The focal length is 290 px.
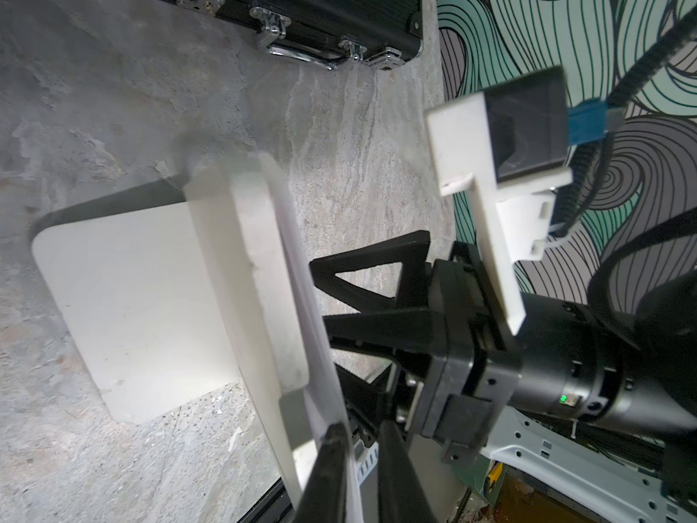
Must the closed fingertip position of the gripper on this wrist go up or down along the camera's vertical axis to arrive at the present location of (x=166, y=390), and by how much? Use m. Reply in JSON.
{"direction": "down", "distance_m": 0.050}

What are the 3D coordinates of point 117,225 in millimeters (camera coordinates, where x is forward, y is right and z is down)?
(221, -167, -24)

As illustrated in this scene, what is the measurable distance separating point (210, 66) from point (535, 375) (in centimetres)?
31.1

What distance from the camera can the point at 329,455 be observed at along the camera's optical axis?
7.8cm

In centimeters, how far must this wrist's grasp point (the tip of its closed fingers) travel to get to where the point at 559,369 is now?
9.9

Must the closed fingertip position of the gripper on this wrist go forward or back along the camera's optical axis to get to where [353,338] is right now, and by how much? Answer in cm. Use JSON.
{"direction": "forward", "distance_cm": 3.4}

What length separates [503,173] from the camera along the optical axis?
0.346ft

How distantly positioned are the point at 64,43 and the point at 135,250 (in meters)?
0.128

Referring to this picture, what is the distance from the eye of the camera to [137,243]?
0.230 meters

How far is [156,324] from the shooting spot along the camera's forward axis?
0.243m

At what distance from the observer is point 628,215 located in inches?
17.39

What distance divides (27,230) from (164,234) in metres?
0.072

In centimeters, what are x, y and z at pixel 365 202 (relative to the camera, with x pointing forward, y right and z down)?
(39.9, 2.4, -7.5)

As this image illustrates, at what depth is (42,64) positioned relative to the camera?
19.2 cm

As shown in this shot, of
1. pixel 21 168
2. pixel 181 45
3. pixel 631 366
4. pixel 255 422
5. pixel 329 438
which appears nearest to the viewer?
pixel 329 438

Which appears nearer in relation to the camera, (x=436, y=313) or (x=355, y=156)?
(x=436, y=313)

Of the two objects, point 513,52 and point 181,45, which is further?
point 513,52

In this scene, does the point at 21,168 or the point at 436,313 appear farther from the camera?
the point at 21,168

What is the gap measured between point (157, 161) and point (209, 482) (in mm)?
279

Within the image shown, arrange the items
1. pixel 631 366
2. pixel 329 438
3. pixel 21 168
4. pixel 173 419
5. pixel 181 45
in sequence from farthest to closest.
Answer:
pixel 173 419
pixel 181 45
pixel 21 168
pixel 631 366
pixel 329 438

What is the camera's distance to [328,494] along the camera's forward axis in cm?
6.6

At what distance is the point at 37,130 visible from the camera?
0.192 meters

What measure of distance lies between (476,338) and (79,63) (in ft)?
0.943

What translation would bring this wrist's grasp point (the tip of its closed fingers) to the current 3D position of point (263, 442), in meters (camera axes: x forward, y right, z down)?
(0.230, -0.097, 0.135)

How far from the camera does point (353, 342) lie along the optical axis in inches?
5.16

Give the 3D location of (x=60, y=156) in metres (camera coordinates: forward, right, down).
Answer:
(0.200, -0.186, -0.064)

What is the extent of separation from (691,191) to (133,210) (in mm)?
662
